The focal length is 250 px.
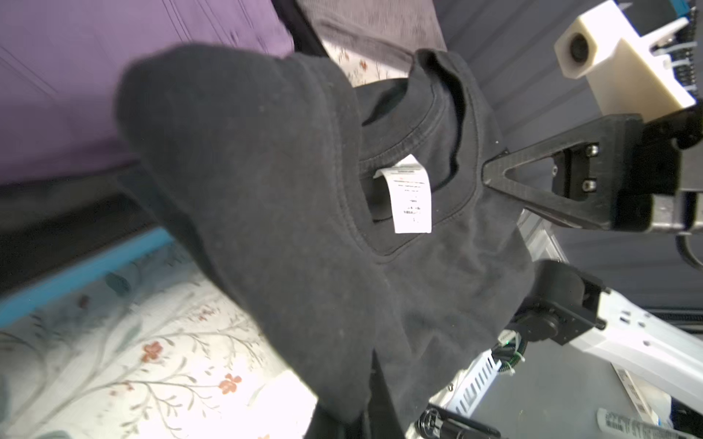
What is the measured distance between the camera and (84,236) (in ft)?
0.64

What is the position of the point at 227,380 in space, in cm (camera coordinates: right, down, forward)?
(-12.0, 14.6, 23.8)

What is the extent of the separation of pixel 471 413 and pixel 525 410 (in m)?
0.13

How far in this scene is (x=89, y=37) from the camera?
192 mm

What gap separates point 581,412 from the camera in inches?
18.16

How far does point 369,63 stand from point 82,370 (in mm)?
503

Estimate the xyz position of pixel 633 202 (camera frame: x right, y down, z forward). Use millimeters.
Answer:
(169, -10, 147)

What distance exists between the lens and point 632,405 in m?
0.54

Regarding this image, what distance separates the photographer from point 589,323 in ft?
0.89

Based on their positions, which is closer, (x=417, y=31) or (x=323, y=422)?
(x=323, y=422)

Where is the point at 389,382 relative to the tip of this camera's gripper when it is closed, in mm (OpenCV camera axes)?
(21, 30, 36)

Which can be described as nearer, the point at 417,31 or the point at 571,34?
the point at 571,34

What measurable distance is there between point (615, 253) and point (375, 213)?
642 millimetres

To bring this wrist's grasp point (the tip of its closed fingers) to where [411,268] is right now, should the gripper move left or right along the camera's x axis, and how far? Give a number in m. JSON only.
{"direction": "right", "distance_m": 0.038}

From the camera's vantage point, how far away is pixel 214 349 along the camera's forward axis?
0.785ft

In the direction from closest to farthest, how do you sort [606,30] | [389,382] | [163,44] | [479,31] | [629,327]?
[389,382] → [606,30] → [163,44] → [629,327] → [479,31]

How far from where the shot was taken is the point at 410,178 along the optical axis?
5.47 inches

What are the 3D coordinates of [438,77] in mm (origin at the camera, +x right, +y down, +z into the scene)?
(61, -94, 173)

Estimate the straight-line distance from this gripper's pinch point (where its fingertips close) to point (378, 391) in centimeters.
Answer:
2.7

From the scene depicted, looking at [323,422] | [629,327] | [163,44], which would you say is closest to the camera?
[323,422]

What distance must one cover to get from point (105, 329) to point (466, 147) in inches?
12.74

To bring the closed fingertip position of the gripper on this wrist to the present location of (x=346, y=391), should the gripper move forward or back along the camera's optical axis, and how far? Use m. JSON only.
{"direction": "back", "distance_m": 0.023}

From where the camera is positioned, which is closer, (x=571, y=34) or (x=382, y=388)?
(x=382, y=388)

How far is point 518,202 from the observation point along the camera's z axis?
0.601 ft

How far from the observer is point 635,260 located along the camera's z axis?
0.48 m

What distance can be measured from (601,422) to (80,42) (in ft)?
2.94

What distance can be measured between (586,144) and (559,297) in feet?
0.66
